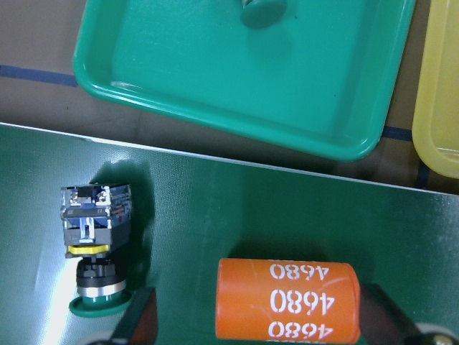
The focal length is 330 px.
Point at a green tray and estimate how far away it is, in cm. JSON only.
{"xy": [305, 83], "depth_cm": 28.5}
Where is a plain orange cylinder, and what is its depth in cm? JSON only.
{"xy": [270, 300], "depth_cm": 15.6}
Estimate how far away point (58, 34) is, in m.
0.289
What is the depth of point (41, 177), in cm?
22.2
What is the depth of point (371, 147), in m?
0.262
